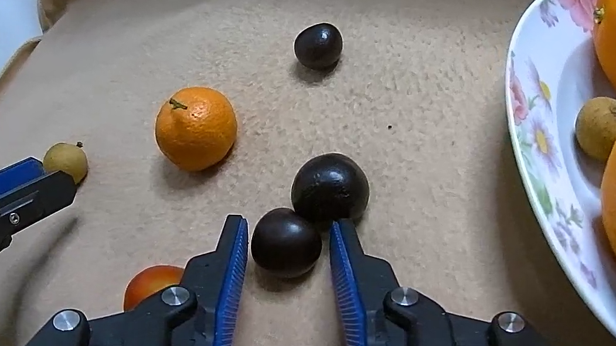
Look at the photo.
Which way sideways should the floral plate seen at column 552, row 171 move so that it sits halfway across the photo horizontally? left
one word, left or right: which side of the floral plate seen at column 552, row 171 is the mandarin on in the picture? left
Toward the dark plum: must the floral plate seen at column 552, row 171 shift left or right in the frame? left
